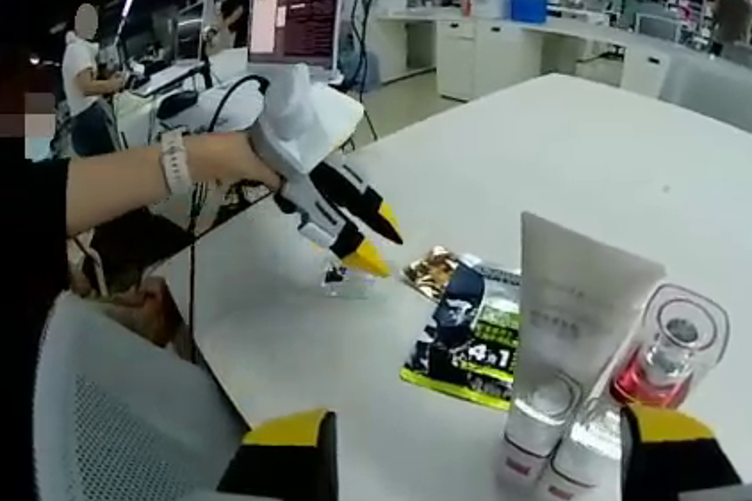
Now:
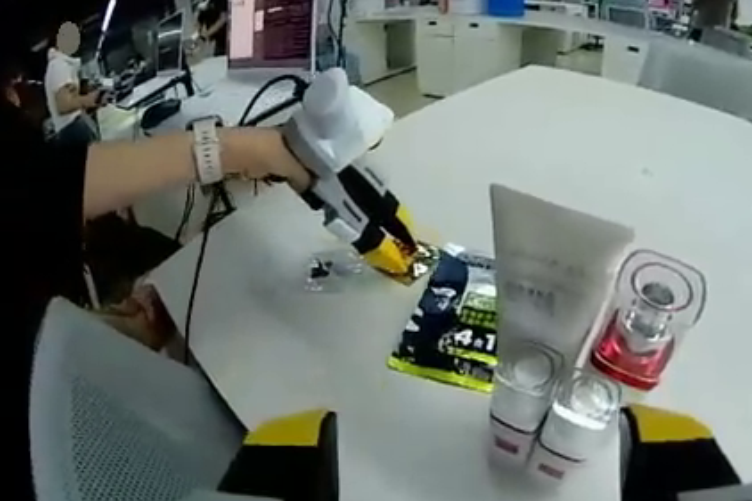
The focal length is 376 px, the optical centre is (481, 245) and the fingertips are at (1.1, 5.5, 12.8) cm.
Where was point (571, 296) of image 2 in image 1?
[595, 328]
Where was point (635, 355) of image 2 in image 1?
[654, 388]
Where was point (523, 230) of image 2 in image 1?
[551, 261]
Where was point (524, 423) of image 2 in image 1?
[538, 448]
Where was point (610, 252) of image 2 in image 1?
[638, 287]
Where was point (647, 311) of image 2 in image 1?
[671, 348]
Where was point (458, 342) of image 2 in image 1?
[472, 357]
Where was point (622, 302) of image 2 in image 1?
[646, 336]
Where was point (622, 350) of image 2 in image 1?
[641, 382]
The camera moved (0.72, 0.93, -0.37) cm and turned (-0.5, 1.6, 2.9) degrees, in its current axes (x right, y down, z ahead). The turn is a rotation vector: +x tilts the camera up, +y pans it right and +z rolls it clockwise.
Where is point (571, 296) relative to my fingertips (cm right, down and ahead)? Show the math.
Match in image 1: (595, 328)
Lens distortion: too large to triangulate
Estimated depth ≈ 15.6 cm
Right of the camera = (x − centre x) × depth / focal length = (571 − 481) × 15.6 / 376 = 3.7 cm
Down from the camera = (y − centre y) × depth / focal length = (296 − 245) × 15.6 / 376 = 2.1 cm
From the fingertips = (right, down, depth) − fingertips = (3.7, 2.1, 15.6) − (1.1, 5.5, 12.8) = (2.6, -3.4, 2.8) cm
Would closing now pinch that exact spot? no
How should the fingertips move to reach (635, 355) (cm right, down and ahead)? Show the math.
Match in image 1: (654, 388)
Lens distortion: too large to triangulate
Estimated depth ≈ 15.0 cm
Right of the camera ≈ 6.8 cm
Down from the camera ≈ 4.9 cm
From the fingertips = (right, down, depth) − fingertips = (6.8, 4.9, 15.0) − (1.1, 5.5, 12.8) = (5.7, -0.6, 2.2) cm
Would closing now pinch that exact spot? no
